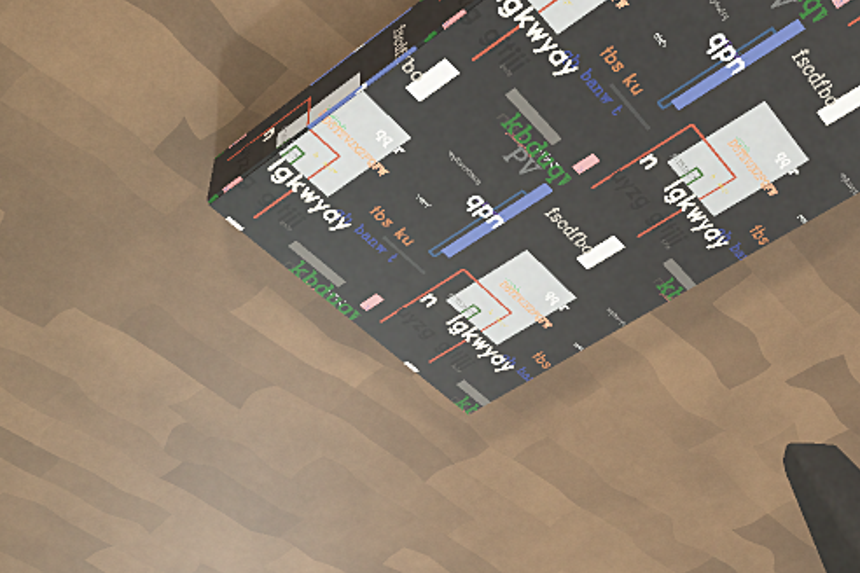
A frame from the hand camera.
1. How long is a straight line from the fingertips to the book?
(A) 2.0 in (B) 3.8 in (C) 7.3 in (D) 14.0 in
C
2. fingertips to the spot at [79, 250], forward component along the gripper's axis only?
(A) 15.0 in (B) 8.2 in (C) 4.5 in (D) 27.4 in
B
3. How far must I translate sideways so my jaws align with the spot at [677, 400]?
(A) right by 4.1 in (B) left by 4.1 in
A
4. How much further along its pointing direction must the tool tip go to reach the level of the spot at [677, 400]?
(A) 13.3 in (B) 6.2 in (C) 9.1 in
C
